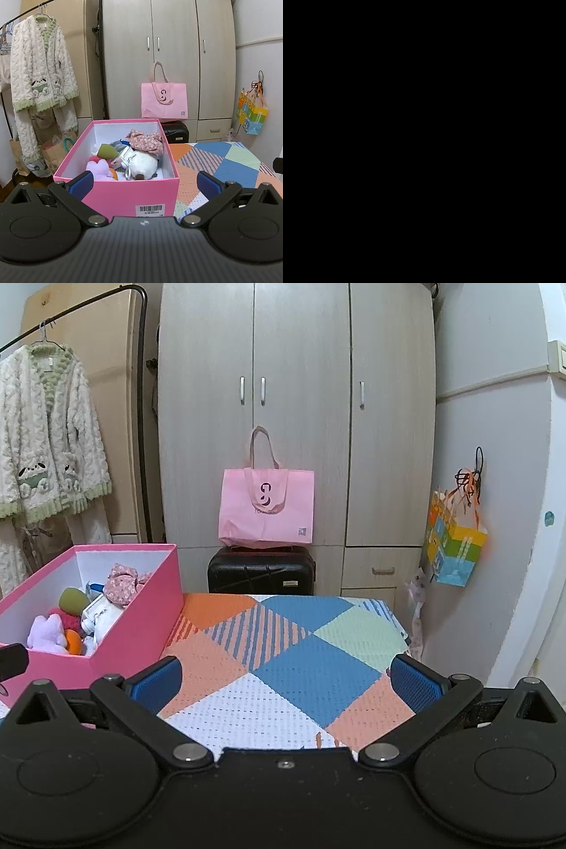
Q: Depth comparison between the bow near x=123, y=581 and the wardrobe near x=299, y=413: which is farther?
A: wardrobe
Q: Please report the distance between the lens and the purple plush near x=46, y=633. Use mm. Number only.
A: 334
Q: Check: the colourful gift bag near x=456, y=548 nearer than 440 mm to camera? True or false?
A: False
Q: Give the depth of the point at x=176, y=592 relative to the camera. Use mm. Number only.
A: 489
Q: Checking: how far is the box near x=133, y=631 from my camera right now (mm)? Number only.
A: 323
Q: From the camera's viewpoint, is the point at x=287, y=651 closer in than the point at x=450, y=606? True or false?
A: True
